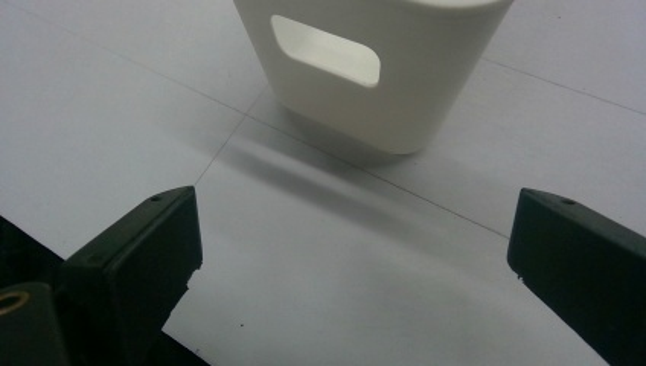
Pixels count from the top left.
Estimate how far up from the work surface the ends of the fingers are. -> 4.8 cm
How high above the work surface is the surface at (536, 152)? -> 0.0 cm
